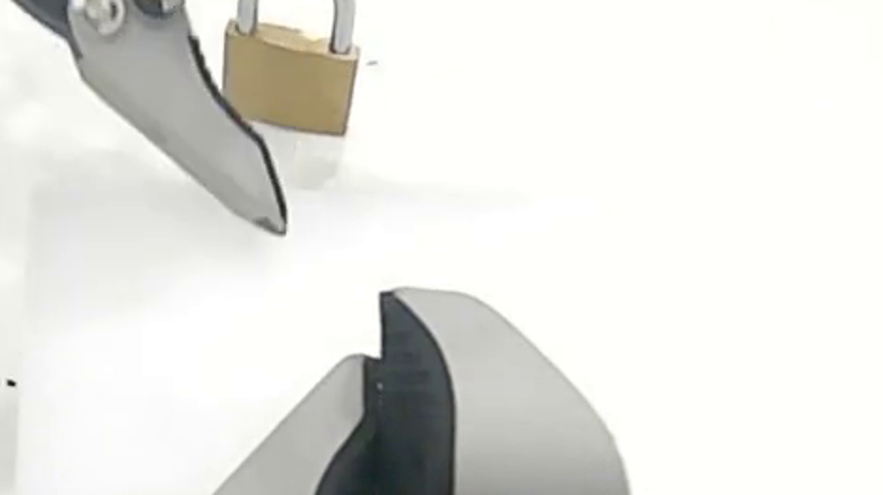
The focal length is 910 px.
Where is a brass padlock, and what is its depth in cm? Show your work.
Position in the image: (292, 55)
Opposite edges: (224, 29), (357, 48)
Size in pixels = sqrt((357 - 224)^2 + (48 - 29)^2) = 134 px
Physical size ≈ 4.4 cm
Depth = focal length * physical size / size in pixels = 910 * 4.4 / 134 = 29.9 cm
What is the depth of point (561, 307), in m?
0.28
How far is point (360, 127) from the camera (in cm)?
32.0
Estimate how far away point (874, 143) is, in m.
0.36
